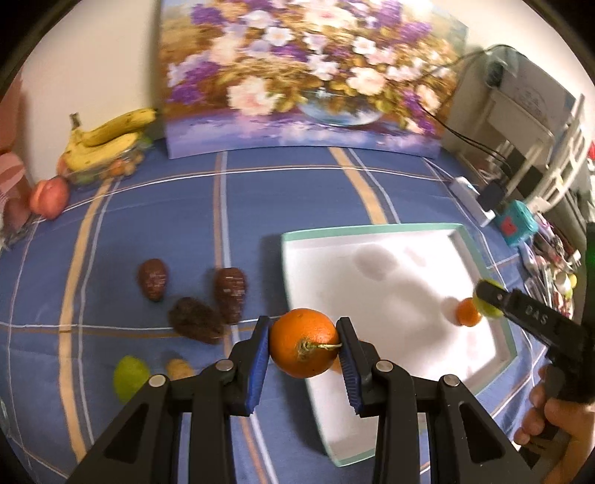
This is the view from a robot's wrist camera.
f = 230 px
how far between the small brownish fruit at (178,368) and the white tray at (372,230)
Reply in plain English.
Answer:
10.0 inches
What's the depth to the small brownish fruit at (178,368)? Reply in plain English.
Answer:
About 6.3 inches from the camera.
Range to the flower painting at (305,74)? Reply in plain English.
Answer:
Somewhere near 11.0 inches.
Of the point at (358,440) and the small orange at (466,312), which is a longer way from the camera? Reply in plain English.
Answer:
The more distant is the small orange at (466,312).
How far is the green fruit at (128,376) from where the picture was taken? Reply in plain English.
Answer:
Its depth is about 5.3 inches.
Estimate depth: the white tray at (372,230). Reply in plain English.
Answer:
It's 10.5 inches away.
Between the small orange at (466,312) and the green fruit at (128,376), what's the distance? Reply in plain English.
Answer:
Best guess: 14.3 inches.
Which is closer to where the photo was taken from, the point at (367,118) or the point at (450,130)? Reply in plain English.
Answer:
The point at (450,130) is closest.
